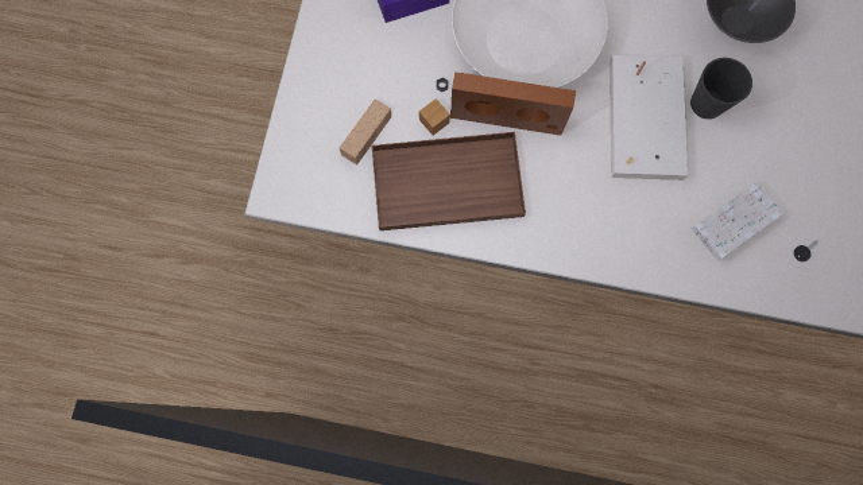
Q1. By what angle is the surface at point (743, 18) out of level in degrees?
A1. About 1 deg

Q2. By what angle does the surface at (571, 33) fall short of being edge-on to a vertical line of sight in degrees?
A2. About 50 deg

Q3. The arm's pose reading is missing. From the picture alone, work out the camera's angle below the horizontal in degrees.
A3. About 76 deg

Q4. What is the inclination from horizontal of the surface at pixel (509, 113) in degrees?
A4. About 90 deg

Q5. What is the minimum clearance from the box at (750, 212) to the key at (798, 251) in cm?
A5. About 5.2 centimeters

